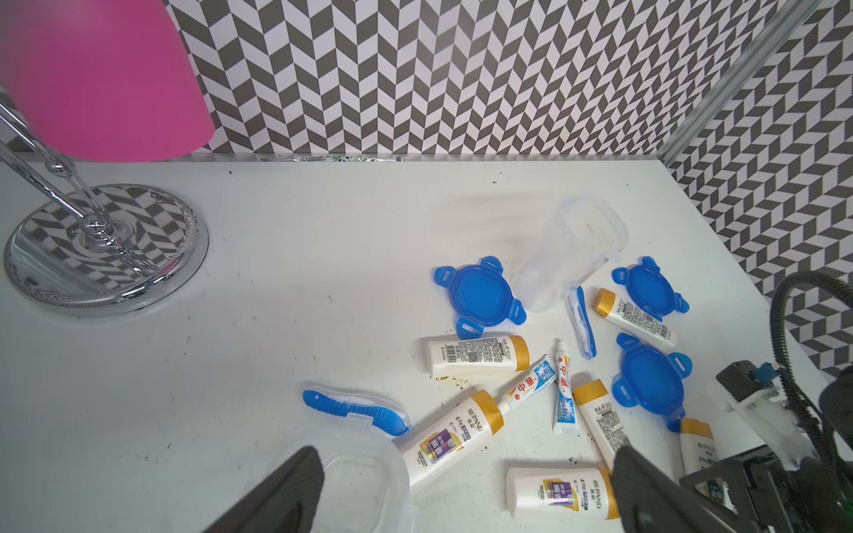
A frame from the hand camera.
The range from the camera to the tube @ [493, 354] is thirty-four centimetres.
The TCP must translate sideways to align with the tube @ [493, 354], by five centimetres to the right.
